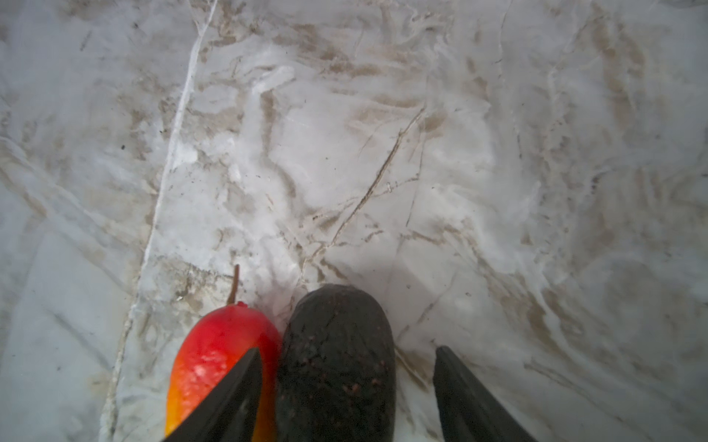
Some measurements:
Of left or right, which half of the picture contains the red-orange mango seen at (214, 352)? left
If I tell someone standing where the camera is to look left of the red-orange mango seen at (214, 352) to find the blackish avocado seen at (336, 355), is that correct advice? no
